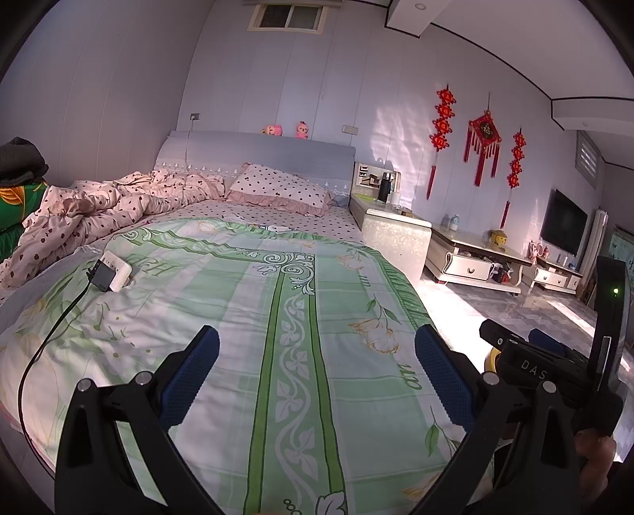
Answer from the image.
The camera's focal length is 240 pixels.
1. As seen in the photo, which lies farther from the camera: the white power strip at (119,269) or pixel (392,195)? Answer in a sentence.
That's pixel (392,195).
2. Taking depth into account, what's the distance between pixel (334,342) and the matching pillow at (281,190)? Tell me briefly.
Somewhere around 149.8 centimetres.
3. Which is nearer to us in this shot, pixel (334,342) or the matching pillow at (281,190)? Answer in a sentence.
The nearer one is pixel (334,342).
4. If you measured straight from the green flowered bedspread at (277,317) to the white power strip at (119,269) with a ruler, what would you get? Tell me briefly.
Estimated: 41.9 centimetres.
